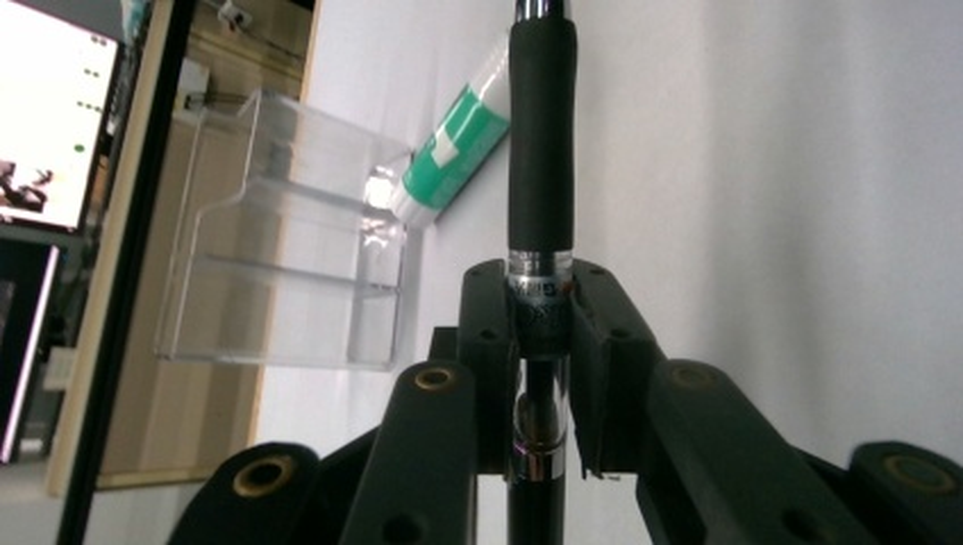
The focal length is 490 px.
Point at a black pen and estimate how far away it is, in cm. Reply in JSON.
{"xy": [543, 46], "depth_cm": 8.0}
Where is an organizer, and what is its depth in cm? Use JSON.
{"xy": [282, 296], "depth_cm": 22.4}
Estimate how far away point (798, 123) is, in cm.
12.5
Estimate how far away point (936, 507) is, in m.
0.050
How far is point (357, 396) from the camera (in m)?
0.289
